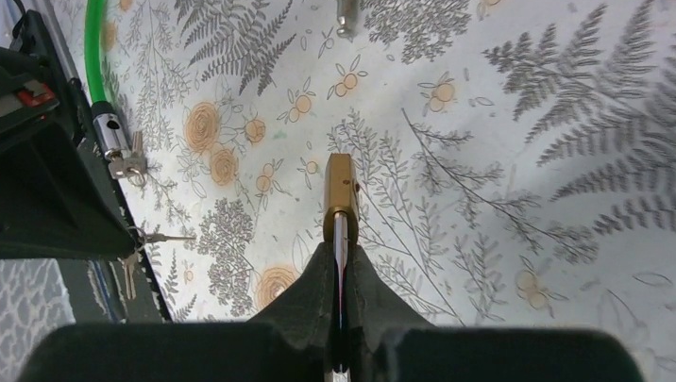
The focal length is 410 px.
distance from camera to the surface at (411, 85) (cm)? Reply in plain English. The surface at (411, 85) sits 23.1 cm from the camera.
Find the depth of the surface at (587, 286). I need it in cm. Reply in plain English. The distance between the lens and the surface at (587, 286) is 17.9 cm.
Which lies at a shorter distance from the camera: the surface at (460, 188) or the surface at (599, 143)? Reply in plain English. Of the surface at (599, 143) and the surface at (460, 188), the one nearer the lens is the surface at (599, 143).
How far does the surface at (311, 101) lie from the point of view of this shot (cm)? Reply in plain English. From the lens, the surface at (311, 101) is about 26.8 cm away.
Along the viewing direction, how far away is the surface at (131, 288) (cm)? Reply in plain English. Relative to the camera, the surface at (131, 288) sits at a depth of 35.7 cm.
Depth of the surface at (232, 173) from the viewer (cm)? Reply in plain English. The depth at the surface at (232, 173) is 30.0 cm.
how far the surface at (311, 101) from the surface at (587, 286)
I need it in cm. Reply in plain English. The surface at (311, 101) and the surface at (587, 286) are 18.7 cm apart.
